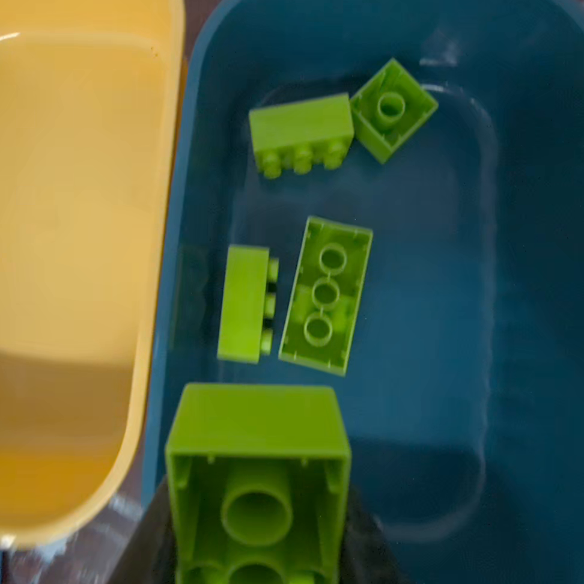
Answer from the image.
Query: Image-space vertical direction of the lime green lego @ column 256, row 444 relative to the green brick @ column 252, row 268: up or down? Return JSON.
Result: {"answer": "down"}
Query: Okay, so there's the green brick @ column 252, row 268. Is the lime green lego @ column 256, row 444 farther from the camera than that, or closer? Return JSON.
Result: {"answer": "closer"}
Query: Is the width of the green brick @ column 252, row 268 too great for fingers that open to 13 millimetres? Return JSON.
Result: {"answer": true}
